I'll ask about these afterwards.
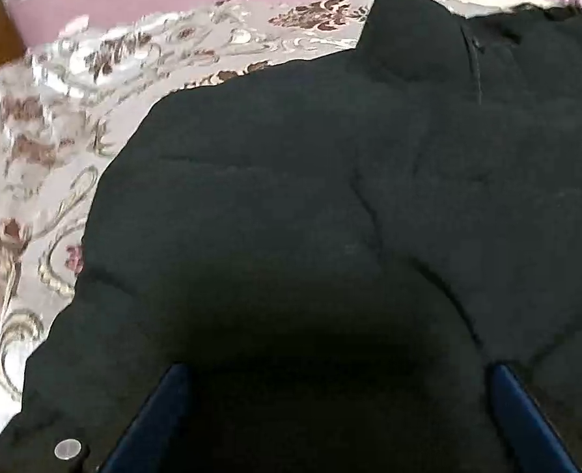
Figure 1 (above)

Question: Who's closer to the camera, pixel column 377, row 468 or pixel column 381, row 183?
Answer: Pixel column 377, row 468.

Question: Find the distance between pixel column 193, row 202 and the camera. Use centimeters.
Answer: Around 16.4 cm.

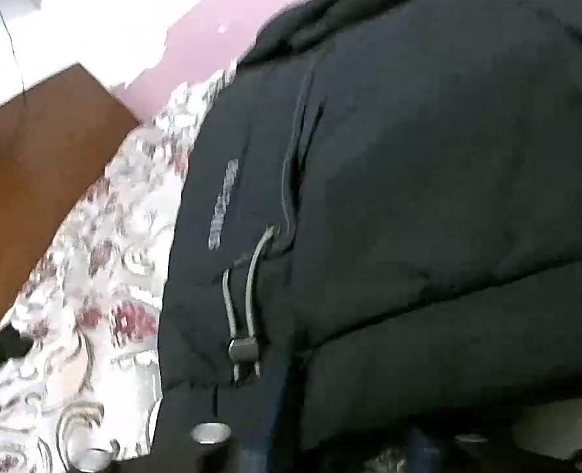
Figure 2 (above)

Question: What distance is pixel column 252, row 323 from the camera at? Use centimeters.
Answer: Around 14.0 cm.

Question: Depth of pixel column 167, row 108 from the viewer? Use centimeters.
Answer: Around 132.3 cm.

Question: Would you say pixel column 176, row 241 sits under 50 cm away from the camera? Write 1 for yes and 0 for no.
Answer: 1

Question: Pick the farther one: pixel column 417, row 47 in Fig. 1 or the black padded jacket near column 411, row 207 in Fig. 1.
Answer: Pixel column 417, row 47 in Fig. 1.

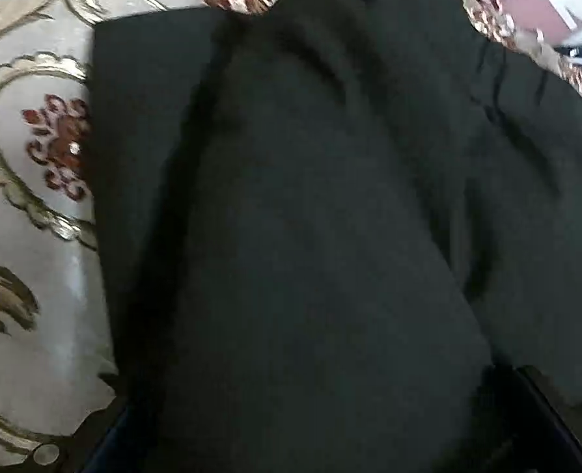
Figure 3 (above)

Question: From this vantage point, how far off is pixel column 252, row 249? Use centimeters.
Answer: Around 9.4 cm.

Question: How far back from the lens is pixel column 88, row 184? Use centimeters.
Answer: Around 11.0 cm.

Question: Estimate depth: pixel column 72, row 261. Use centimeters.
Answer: Around 9.9 cm.

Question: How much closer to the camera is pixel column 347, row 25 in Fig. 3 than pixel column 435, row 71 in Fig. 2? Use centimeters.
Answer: 2.1 cm.

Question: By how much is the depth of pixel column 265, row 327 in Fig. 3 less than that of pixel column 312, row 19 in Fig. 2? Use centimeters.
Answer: 22.2 cm.

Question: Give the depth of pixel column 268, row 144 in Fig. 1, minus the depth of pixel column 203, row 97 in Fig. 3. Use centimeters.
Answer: 7.4 cm.

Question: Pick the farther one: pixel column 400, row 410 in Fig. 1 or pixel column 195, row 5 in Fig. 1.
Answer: Pixel column 195, row 5 in Fig. 1.

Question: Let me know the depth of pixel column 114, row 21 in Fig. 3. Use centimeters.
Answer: Around 12.8 cm.

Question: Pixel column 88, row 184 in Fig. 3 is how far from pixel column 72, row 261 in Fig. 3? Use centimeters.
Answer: Around 2.5 cm.

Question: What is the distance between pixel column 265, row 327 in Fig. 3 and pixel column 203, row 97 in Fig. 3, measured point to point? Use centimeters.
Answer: Around 7.6 cm.

